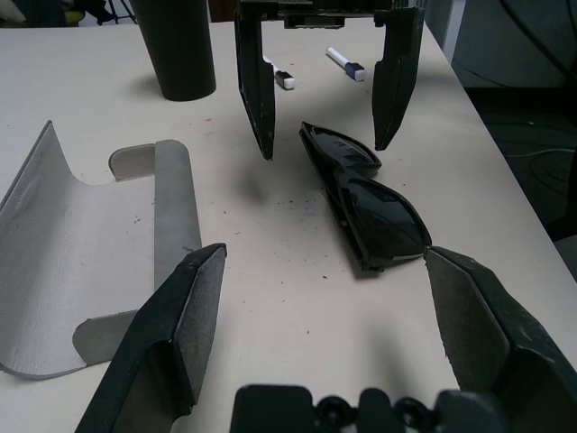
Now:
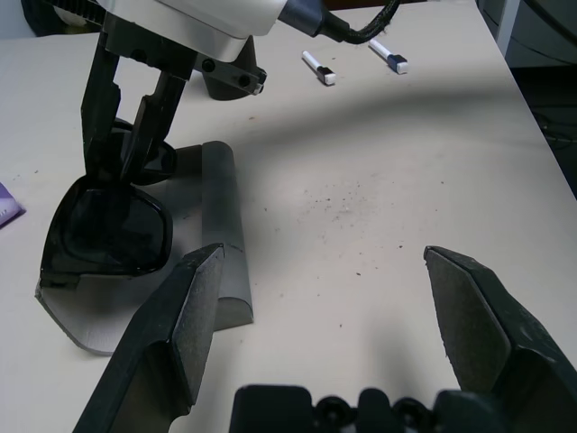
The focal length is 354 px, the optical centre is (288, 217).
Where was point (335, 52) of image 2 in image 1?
[294, 59]
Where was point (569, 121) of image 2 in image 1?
[504, 137]
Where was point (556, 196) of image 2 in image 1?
[511, 197]
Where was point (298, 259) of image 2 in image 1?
[261, 263]
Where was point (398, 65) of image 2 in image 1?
[356, 72]
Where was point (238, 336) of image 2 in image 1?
hidden
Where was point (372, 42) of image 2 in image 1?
[330, 51]
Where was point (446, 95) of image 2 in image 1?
hidden
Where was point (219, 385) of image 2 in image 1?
hidden
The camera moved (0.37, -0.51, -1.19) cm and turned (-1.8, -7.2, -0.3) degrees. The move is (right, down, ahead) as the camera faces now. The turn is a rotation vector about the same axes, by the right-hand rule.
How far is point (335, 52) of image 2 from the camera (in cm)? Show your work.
In image 1: (294, 59)
Lens distortion: small
With the camera's turn undone = (294, 59) rotated by (1.8, 7.2, 0.3) degrees = (340, 44)
Disparity in y = 44 - 52 = -8 px, too small to triangulate
Depth by eye: about 46.0 cm
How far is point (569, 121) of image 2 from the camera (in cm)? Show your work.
In image 1: (504, 137)
Lens distortion: small
With the camera's turn undone = (504, 137) rotated by (1.8, 7.2, 0.3) degrees = (573, 119)
Disparity in x = 573 - 569 = 4 px, too small to triangulate
Depth by eye: about 164.3 cm
